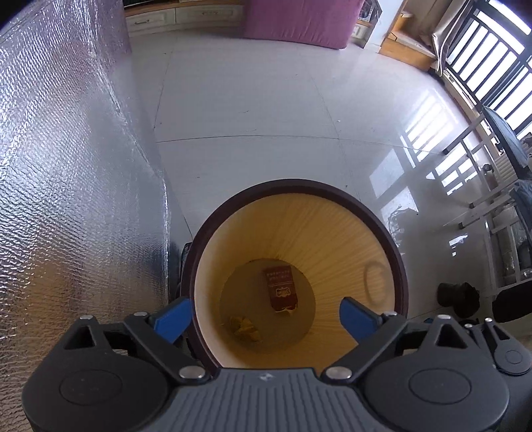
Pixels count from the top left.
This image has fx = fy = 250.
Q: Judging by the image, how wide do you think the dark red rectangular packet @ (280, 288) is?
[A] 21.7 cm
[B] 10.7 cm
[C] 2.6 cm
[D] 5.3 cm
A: D
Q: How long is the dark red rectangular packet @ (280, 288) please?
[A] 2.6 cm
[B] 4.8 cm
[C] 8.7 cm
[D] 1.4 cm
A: C
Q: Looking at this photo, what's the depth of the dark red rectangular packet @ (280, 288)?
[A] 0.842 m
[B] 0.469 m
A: B
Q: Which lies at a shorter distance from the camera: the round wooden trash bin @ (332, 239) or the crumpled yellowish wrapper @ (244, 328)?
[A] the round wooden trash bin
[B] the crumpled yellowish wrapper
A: A
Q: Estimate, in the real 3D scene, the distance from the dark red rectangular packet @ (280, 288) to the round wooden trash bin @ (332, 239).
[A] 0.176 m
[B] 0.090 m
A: A
